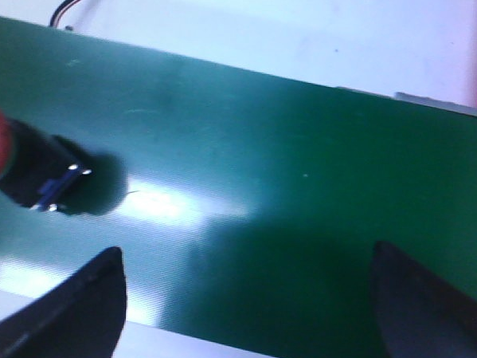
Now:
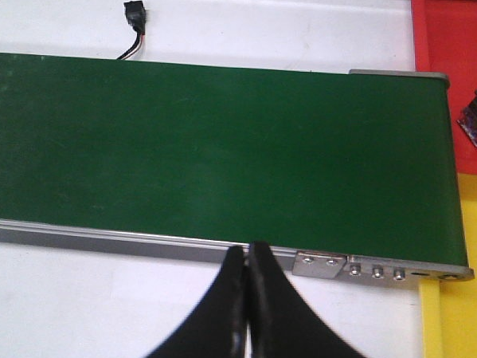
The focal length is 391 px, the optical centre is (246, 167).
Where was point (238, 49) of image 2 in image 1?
[240, 3]
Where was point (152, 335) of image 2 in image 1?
out of view
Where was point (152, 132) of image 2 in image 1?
[99, 161]
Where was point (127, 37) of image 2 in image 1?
out of view
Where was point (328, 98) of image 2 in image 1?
[358, 136]
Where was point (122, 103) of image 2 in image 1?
[57, 106]
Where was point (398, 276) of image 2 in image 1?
out of view
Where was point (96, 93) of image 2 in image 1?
[19, 84]
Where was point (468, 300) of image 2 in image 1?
out of view
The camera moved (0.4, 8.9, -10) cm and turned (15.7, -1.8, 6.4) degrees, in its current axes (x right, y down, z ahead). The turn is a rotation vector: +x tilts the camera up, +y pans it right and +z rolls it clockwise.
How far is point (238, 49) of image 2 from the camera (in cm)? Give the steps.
In image 1: (240, 3)
Lens distortion: small
Without the rotation = (240, 3) rotated by (-15.7, 1.8, -6.4) degrees = (241, 119)
Disparity in y = 119 - 49 = 70 px
Pixels from centre = 119 - 167 = -48 px
Depth = (focal length * move down - pixels from centre * move ahead) / disparity = (391 * 8.9 - (-48) * (-10)) / 70 = (3479.9 - 480) / 70 = 2999.9 / 70 = 42.9 cm
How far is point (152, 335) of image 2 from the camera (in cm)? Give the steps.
In image 1: out of view, so can't triangulate
Estimated depth ~ 30.8 cm
